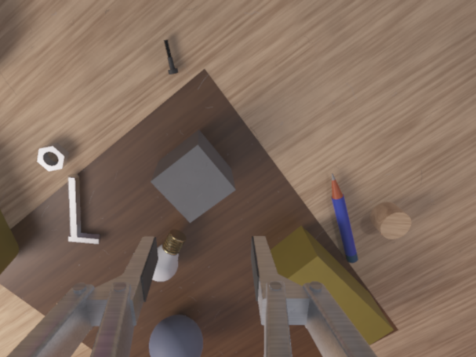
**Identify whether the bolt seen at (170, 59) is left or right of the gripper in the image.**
left

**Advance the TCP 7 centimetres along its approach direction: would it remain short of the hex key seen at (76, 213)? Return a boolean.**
true

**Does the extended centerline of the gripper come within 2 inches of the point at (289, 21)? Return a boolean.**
false

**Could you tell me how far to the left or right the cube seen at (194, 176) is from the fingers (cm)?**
1.2 centimetres left

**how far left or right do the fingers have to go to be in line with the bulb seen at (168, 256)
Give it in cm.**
3.9 centimetres left

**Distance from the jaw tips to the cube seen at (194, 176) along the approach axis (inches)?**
~3.4 inches

